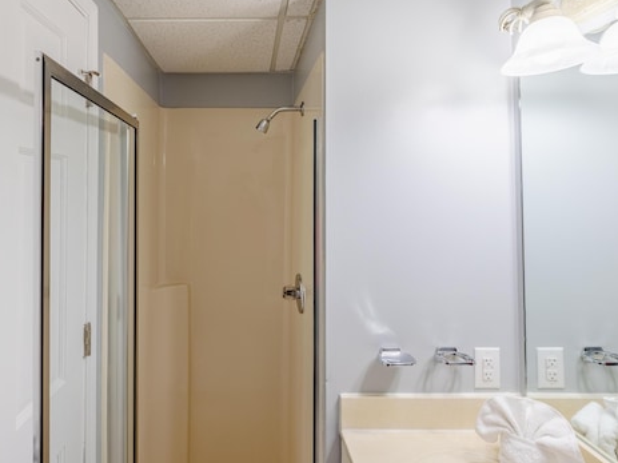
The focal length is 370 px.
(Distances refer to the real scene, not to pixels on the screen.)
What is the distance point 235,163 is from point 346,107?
1.02 m

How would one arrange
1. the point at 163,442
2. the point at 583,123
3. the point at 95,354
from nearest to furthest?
the point at 95,354 < the point at 583,123 < the point at 163,442

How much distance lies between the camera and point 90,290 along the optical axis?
0.88 meters

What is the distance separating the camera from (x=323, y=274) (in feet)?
4.09

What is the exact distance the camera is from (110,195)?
986mm

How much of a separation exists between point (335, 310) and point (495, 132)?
0.79 m

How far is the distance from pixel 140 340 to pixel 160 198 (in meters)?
0.77

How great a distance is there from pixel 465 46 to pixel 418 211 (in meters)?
0.57

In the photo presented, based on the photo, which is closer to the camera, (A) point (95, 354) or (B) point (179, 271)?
(A) point (95, 354)

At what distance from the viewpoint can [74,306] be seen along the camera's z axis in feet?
2.63

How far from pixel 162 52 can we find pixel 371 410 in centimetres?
177

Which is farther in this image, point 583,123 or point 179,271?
point 179,271

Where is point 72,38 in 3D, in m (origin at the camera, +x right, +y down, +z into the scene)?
(-0.69, -0.56, 0.98)

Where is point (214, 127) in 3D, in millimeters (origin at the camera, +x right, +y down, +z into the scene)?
(-551, -600, 2040)

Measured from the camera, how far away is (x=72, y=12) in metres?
0.96

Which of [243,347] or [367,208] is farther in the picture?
[243,347]

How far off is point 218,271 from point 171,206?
463 millimetres

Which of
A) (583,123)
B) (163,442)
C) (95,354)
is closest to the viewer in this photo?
(95,354)

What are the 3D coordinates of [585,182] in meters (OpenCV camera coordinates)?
(0.77, -0.14, 1.12)

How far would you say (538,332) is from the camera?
125 centimetres

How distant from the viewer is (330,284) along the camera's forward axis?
1225mm

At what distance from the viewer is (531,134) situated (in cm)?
123

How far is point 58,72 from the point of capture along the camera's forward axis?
0.63 m
